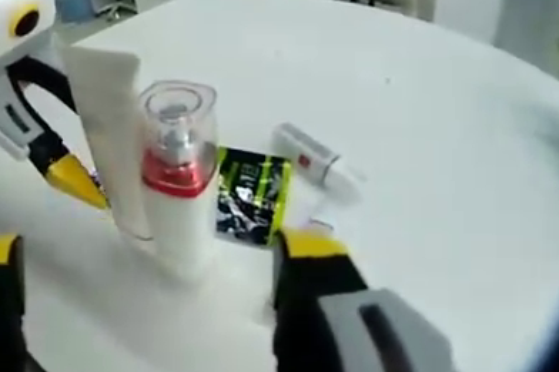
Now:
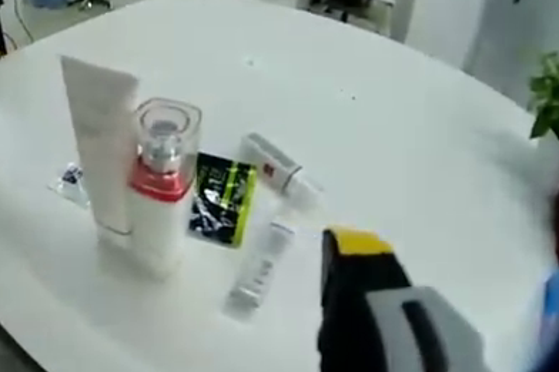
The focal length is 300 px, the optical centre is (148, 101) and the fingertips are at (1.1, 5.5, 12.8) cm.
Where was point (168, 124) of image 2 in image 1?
[178, 107]
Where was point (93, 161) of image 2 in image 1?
[106, 160]
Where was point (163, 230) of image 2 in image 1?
[185, 231]
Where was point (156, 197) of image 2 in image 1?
[173, 193]
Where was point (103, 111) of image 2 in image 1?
[109, 101]
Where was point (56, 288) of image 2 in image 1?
[76, 301]
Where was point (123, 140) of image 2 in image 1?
[132, 131]
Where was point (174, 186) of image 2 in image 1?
[192, 179]
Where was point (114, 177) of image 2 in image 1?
[129, 176]
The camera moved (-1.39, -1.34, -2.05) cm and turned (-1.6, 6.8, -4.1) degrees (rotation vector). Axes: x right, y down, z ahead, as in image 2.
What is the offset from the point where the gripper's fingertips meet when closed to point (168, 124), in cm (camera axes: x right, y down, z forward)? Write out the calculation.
In image 1: (178, 107)
Lens distortion: small
With the camera's turn undone = (178, 107) rotated by (1.6, -6.8, 4.1) degrees = (142, 99)
Disparity in x = 142 - 168 = -26 px
Pixels from centre = 142 - 148 = -6 px
Depth = (focal length * move right - pixels from centre * move ahead) / disparity = (300 * (-1.39) - (-6) * (-2.05)) / (-26) = (-417 - 12.3) / (-26) = -429.3 / (-26) = 16.5 cm
Right of the camera = (x - centre x) * depth / focal length = (168 - 148) * 16.5 / 300 = 1.1 cm
Down from the camera = (y - centre y) * depth / focal length = (124 - 101) * 16.5 / 300 = 1.3 cm
Offset = (right, down, depth) - fingertips = (1.1, 1.3, 16.5) - (1.1, 5.5, 12.8) = (0.0, -4.2, 3.7) cm
If I closed now, would that point be between the fingertips? no
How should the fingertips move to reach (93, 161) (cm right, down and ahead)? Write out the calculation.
In image 1: (106, 160)
Lens distortion: small
With the camera's turn undone = (106, 160) rotated by (1.6, -6.8, 4.1) degrees = (65, 148)
Disparity in x = 65 - 93 = -28 px
Pixels from centre = 65 - 148 = -83 px
Depth = (focal length * move right - pixels from centre * move ahead) / disparity = (300 * (-1.39) - (-83) * (-2.05)) / (-28) = (-417 - 170.15) / (-28) = -587.15 / (-28) = 21.0 cm
Right of the camera ~ -4.0 cm
Down from the camera ~ 4.3 cm
Offset = (right, down, depth) - fingertips = (-4.0, 4.3, 21.0) - (1.1, 5.5, 12.8) = (-5.1, -1.2, 8.2) cm
If I closed now, would that point be between the fingertips? no
